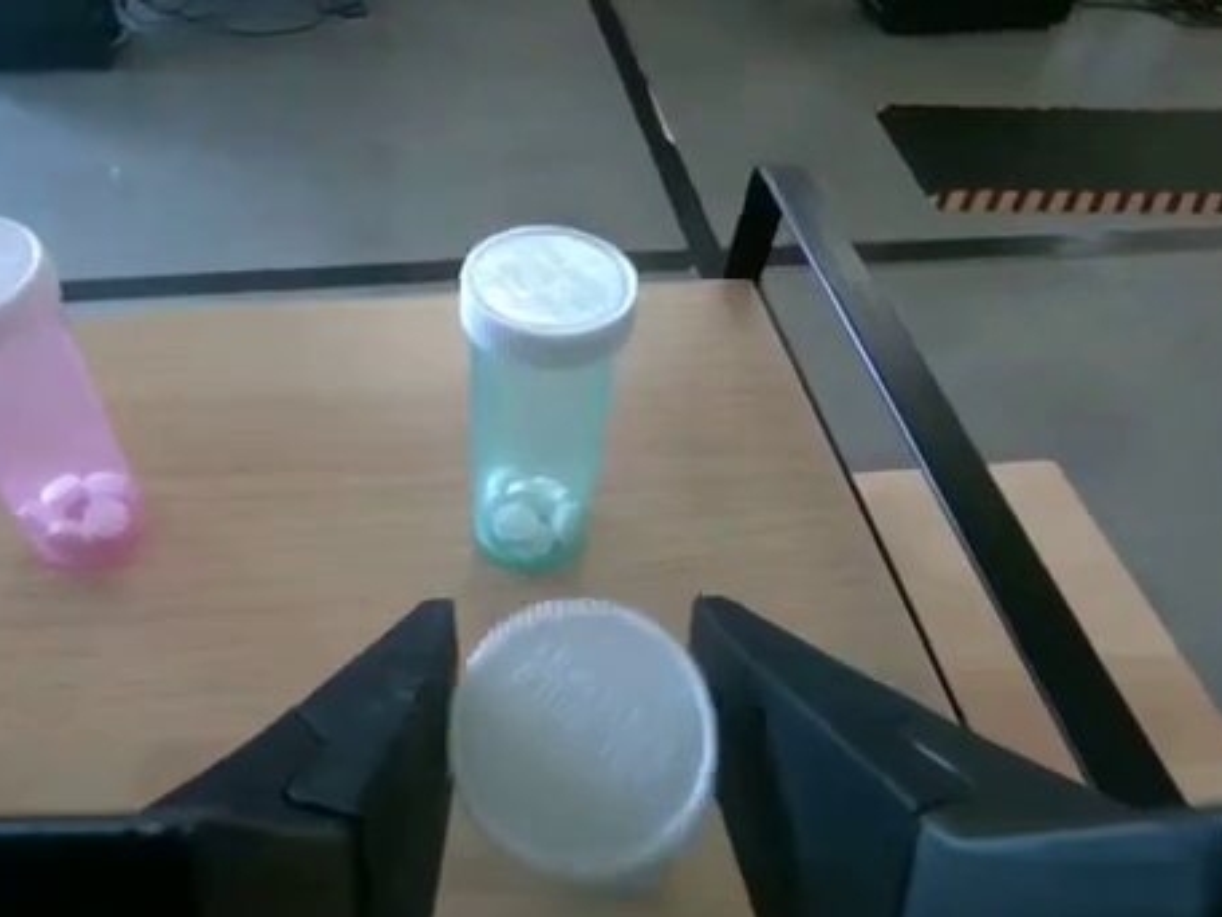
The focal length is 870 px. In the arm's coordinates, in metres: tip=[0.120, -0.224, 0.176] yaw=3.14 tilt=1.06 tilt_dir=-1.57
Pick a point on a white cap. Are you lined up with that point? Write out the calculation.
White cap: pixel (545, 280)
Spot straight below the gripper: (571, 771)
Error right in the picture ≈ -0.004 m
Error up in the picture ≈ 0.049 m
Picture right, in the arm's axes = (cos(yaw), sin(yaw)) = (cos(3.14), sin(3.14)) = (-1.000, 0.002)
Picture up, in the arm's axes = (-sin(yaw), cos(yaw)) = (-0.002, -1.000)
Move = error right × picture right + error up × picture up = -0.004 × (-1.000, 0.002) + 0.049 × (-0.002, -1.000) = (0.004, -0.049) m
Goal = tip + move = (0.120, -0.224) + (0.004, -0.049) = (0.124, -0.273) m
Distance to move = √(0.004² + (-0.049)²) = 0.049 m
Lined up (within 0.02 m)? 0.049 ≥ 0.02, so no
